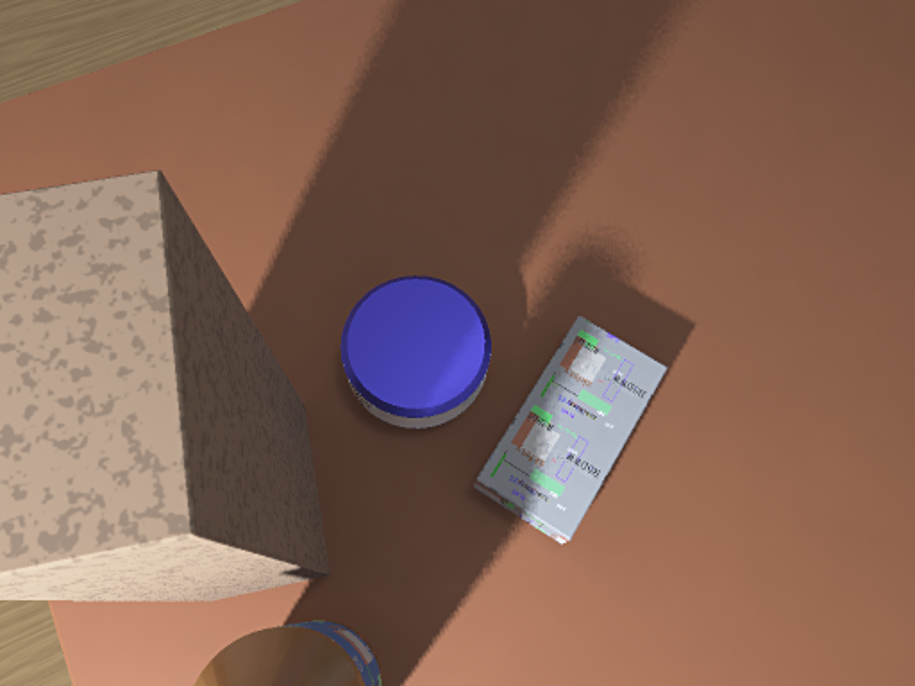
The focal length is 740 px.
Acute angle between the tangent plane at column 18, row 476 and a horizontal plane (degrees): 0°
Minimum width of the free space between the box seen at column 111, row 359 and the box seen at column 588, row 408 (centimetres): 9 cm
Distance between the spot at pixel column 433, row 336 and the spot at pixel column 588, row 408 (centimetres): 10 cm
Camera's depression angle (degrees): 71°
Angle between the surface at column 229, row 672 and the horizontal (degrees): 59°
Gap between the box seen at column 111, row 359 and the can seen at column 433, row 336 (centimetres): 3 cm
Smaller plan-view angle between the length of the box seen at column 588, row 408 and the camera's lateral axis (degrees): 58°
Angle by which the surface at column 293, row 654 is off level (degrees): 59°
